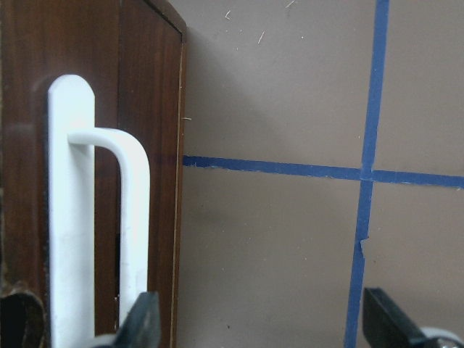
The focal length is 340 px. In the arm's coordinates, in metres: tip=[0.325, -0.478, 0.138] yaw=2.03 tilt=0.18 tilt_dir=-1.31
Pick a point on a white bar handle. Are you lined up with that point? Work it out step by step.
White bar handle: at (73, 134)
Where the gripper would land: (275, 231)
Offset right in the image: about -0.073 m
Offset up in the image: about 0.078 m
Image right, in the arm's axes = (cos(yaw), sin(yaw)) = (cos(2.03), sin(2.03)) = (-0.443, 0.896)
Image up, in the arm's axes = (-sin(yaw), cos(yaw)) = (-0.896, -0.443)
Move = offset right * image right + offset up * image up = -0.073 * (-0.443, 0.896) + 0.078 * (-0.896, -0.443) = (-0.038, -0.100) m
Target = tip + move = (0.325, -0.478) + (-0.038, -0.100) = (0.287, -0.578) m
Distance to move = sqrt((-0.038)^2 + (-0.100)^2) = 0.107 m
Lined up (within 0.02 m)? 0.107 >= 0.02, so no
